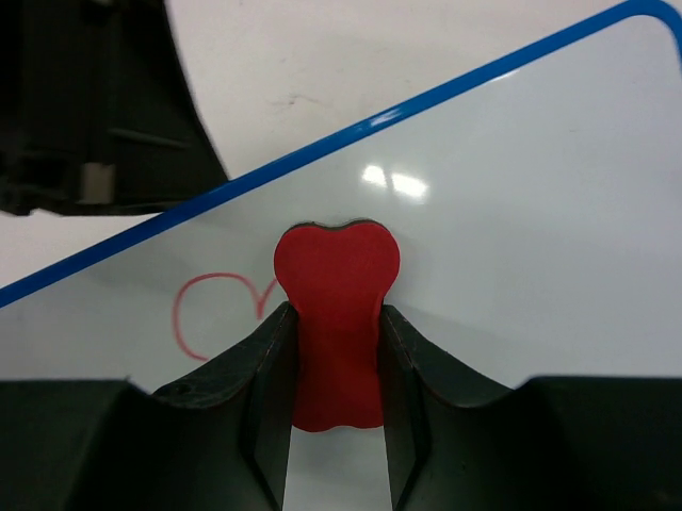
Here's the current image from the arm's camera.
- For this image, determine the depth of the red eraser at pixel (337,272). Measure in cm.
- Approx. 12.8 cm
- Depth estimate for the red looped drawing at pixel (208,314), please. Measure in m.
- Approx. 0.148 m
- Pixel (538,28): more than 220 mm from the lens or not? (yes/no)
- Yes
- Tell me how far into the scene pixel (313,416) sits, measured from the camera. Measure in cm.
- Approx. 13.6 cm
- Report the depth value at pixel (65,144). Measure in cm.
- Approx. 9.1 cm
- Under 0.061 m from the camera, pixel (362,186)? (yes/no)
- No
